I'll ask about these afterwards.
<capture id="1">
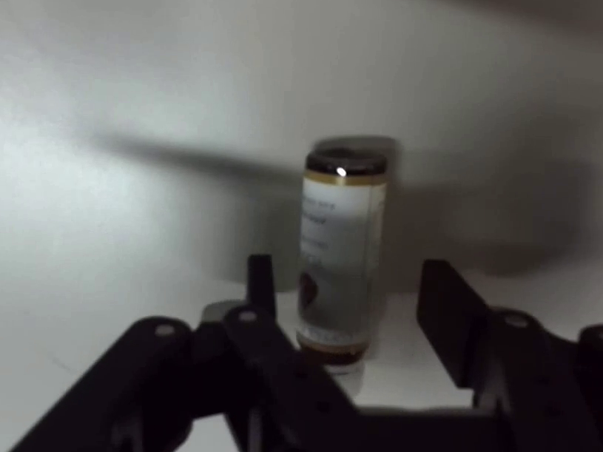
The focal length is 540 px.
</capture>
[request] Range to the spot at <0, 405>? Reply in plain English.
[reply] The spot at <0, 405> sits 18.6 cm from the camera.
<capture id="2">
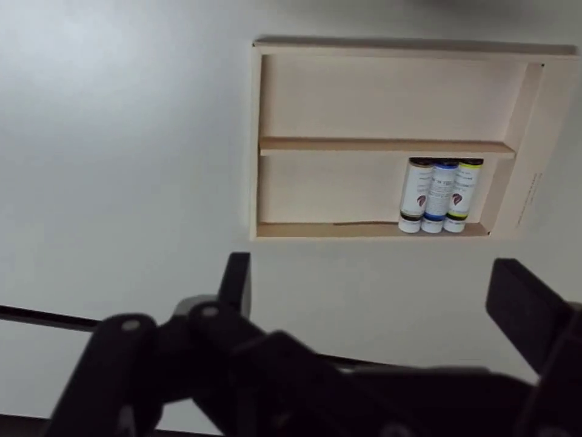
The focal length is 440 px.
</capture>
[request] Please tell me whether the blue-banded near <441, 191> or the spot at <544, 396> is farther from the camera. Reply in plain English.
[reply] For the blue-banded near <441, 191> versus the spot at <544, 396>, the deeper object is the blue-banded near <441, 191>.
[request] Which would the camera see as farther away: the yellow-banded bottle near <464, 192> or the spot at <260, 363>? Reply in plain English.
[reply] In terms of distance to the camera, between the yellow-banded bottle near <464, 192> and the spot at <260, 363> the larger belongs to the yellow-banded bottle near <464, 192>.
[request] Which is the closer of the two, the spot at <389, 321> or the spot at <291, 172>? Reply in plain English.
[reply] Measured from the camera, the closer of the spot at <389, 321> and the spot at <291, 172> is the spot at <291, 172>.
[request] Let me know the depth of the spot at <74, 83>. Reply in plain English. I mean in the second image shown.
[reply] The distance between the camera and the spot at <74, 83> comes out to 36.4 cm.
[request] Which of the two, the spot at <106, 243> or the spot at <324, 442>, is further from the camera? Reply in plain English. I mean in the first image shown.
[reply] Looking at the spot at <106, 243> and the spot at <324, 442>, the one further back is the spot at <106, 243>.
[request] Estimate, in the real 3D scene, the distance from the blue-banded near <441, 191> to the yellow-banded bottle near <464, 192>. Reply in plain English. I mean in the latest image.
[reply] The straight-line distance between the blue-banded near <441, 191> and the yellow-banded bottle near <464, 192> is 2.4 cm.
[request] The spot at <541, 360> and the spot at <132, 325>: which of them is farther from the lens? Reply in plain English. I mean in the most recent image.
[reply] Comparing the spot at <132, 325> and the spot at <541, 360>, the more distant object is the spot at <541, 360>.
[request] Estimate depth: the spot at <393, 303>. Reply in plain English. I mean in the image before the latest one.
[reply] The distance between the camera and the spot at <393, 303> comes out to 19.2 cm.
